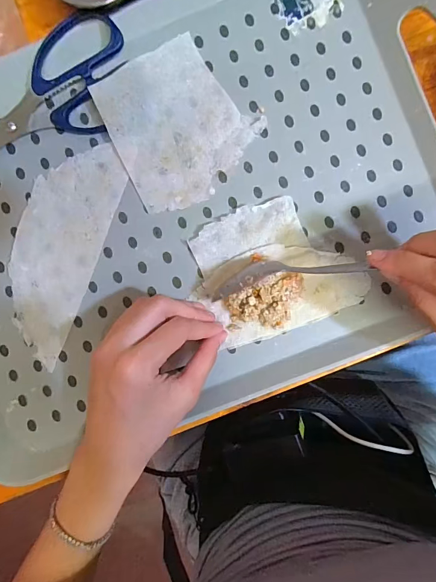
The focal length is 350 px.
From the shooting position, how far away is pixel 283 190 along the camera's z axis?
0.893 feet

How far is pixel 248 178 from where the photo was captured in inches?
10.75

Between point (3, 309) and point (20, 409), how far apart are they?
79 millimetres

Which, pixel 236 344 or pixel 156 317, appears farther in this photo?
pixel 236 344

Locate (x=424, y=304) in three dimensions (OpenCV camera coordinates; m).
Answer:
(0.117, 0.008, 0.201)

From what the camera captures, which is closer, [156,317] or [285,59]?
[156,317]

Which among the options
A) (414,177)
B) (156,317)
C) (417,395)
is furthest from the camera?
(417,395)

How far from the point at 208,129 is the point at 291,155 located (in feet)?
0.221

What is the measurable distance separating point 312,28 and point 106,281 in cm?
25.0

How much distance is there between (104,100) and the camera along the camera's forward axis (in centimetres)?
25.8

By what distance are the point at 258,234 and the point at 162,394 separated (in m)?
0.136

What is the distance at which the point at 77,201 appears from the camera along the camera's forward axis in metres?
0.273

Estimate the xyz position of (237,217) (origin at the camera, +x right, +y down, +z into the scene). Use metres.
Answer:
(0.015, -0.056, 0.269)

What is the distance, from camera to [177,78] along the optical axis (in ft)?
0.883

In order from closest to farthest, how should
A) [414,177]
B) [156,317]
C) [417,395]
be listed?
[156,317] < [414,177] < [417,395]

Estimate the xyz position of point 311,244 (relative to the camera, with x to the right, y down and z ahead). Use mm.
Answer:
(72, -35, 270)

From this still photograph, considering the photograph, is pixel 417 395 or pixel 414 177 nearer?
pixel 414 177

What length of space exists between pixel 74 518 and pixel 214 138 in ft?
0.930

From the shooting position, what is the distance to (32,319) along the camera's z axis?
276 mm

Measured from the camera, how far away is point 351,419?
1.145ft

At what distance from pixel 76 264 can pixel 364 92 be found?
0.257m

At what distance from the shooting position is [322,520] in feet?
0.985

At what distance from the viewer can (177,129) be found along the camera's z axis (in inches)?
10.70
